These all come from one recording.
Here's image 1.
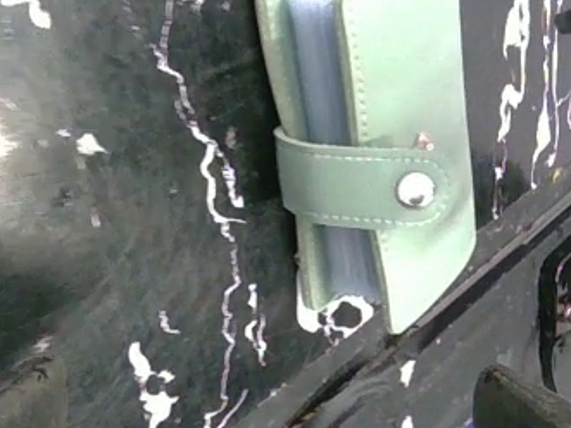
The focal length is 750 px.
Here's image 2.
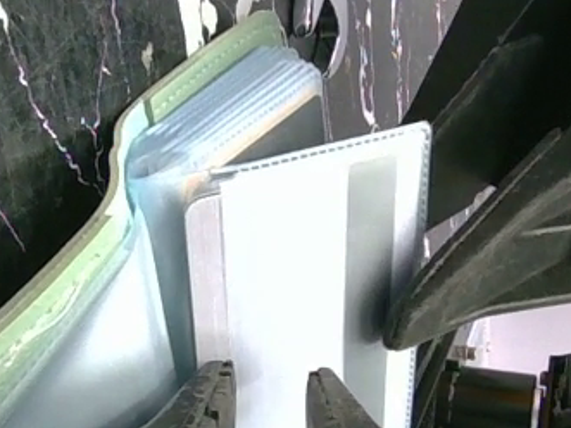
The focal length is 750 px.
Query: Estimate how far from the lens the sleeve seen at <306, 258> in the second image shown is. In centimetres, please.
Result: 14.5 centimetres
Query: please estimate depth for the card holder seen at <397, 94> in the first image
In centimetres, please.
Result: 20.8 centimetres
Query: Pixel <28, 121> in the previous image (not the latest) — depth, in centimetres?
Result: 15.9 centimetres
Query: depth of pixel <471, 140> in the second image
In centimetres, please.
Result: 18.0 centimetres
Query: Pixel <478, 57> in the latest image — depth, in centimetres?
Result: 17.9 centimetres
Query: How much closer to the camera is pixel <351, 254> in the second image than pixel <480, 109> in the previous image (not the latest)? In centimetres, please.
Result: 15.7 centimetres
